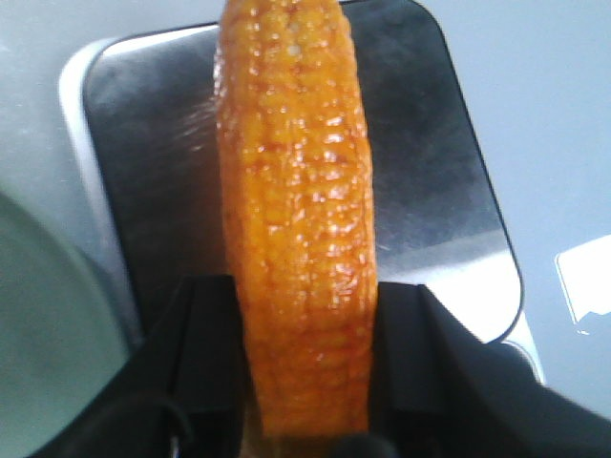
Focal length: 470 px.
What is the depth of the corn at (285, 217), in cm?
10.3
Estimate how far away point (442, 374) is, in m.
0.085
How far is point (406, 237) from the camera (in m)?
0.172
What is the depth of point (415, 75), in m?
0.183
